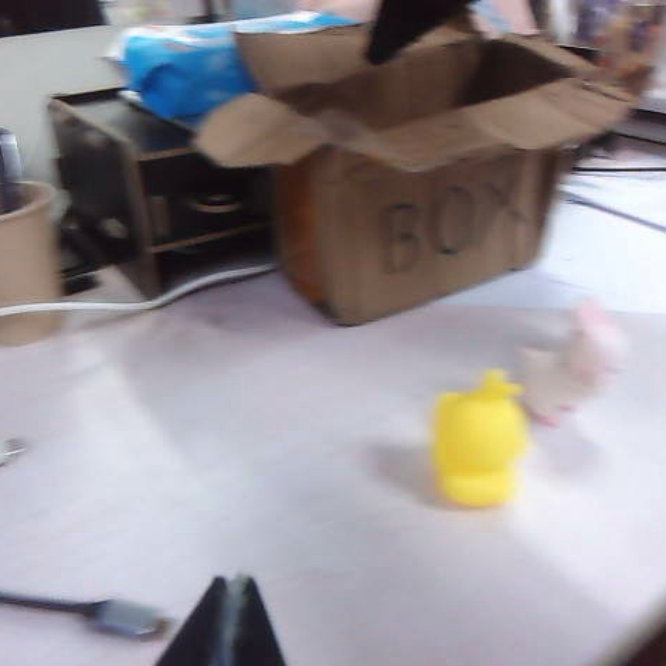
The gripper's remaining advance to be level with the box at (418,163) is 257mm.
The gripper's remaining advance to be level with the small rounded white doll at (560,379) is 212mm.
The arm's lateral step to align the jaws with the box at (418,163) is 66mm to the right.
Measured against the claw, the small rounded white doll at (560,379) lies right.
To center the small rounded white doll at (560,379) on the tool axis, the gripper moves 139mm to the right and 95mm down.
